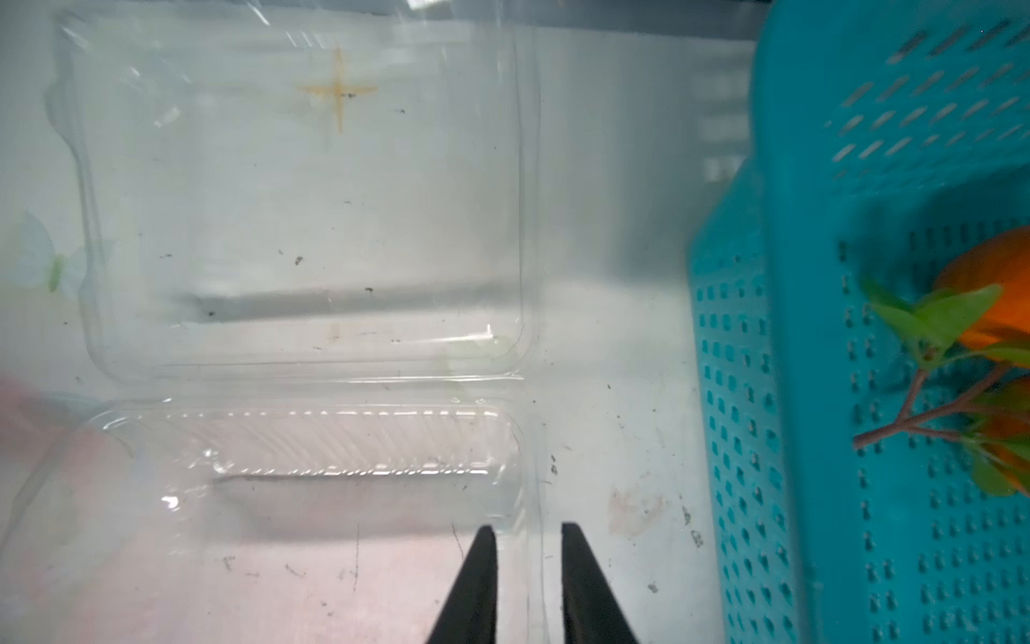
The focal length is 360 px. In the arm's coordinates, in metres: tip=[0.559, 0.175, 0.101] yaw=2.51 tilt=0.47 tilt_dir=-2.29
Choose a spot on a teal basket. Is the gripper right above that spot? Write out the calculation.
Teal basket: pixel (874, 569)
Spot straight below the gripper: (514, 444)
Error right in the image ≈ 0.184 m
Error up in the image ≈ -0.059 m
Image right, in the arm's axes = (cos(yaw), sin(yaw)) = (cos(2.51), sin(2.51)) = (-0.807, 0.590)
Image up, in the arm's axes = (-sin(yaw), cos(yaw)) = (-0.590, -0.807)
Move = error right · image right + error up · image up = 0.184 · (-0.807, 0.590) + (-0.059) · (-0.590, -0.807) = (-0.114, 0.156) m
Goal = tip + move = (0.559, 0.175) + (-0.114, 0.156) = (0.445, 0.331) m
Distance to move = √((-0.114)² + 0.156²) = 0.193 m
Lined up (within 0.02 m)? 0.193 ≥ 0.02, so no
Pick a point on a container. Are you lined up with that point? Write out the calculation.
Container: pixel (302, 146)
Spot straight below the gripper: (514, 444)
Error right in the image ≈ -0.102 m
Error up in the image ≈ 0.134 m
Image right, in the arm's axes = (cos(yaw), sin(yaw)) = (cos(2.51), sin(2.51)) = (-0.807, 0.590)
Image up, in the arm's axes = (-sin(yaw), cos(yaw)) = (-0.590, -0.807)
Move = error right · image right + error up · image up = -0.102 · (-0.807, 0.590) + 0.134 · (-0.590, -0.807) = (0.003, -0.168) m
Goal = tip + move = (0.559, 0.175) + (0.003, -0.168) = (0.562, 0.007) m
Distance to move = √(0.003² + (-0.168)²) = 0.168 m
Lined up (within 0.02 m)? 0.168 ≥ 0.02, so no
